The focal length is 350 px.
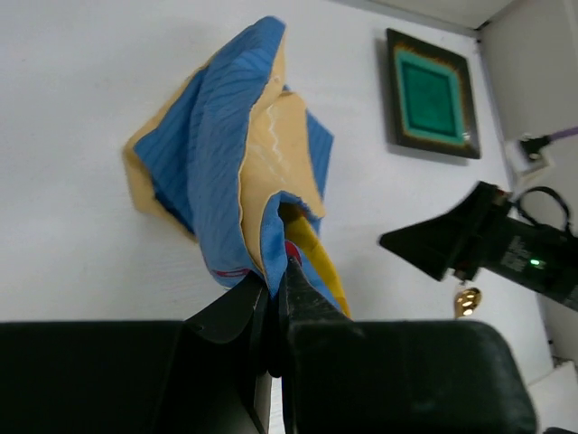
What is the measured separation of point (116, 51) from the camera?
38.6 centimetres

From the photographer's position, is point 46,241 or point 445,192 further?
point 445,192

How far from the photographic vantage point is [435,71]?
0.635 metres

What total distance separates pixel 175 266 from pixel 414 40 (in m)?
0.549

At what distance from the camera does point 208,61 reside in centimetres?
43.1

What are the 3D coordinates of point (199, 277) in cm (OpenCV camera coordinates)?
(-10.2, 6.1, 38.9)

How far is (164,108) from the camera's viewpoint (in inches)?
15.66

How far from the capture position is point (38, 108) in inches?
13.45

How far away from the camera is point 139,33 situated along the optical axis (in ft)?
1.319

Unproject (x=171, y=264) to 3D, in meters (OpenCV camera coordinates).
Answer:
(-0.129, 0.045, 0.377)

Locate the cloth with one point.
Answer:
(226, 163)

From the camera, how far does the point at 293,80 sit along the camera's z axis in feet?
1.630

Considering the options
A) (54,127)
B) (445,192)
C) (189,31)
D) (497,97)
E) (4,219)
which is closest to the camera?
(4,219)

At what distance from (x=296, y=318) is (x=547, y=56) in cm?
86.6

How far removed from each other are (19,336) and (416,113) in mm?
641

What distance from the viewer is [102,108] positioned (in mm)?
369

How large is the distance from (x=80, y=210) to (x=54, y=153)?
2.39 inches

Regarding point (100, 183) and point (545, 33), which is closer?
point (100, 183)
